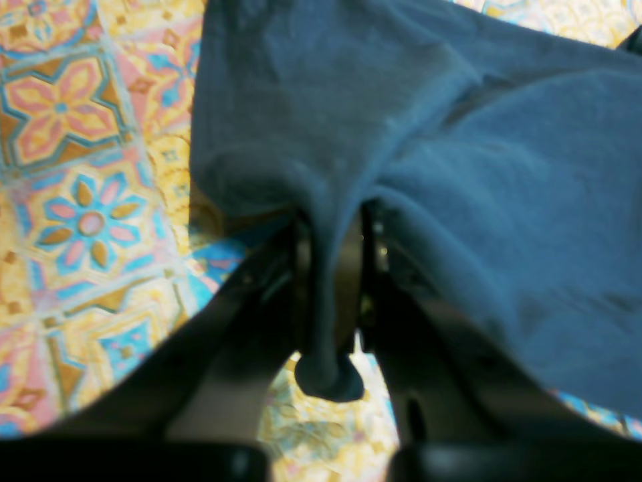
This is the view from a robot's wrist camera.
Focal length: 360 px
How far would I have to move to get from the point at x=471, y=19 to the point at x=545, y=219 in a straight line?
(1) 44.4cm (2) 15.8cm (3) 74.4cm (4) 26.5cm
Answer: (2)
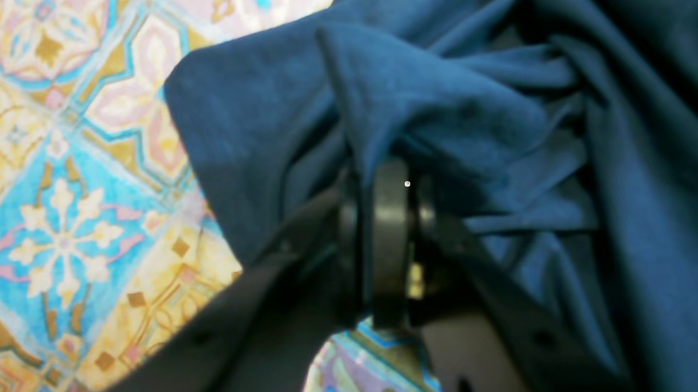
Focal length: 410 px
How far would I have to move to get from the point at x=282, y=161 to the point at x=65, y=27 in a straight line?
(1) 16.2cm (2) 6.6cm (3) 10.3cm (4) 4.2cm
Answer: (1)
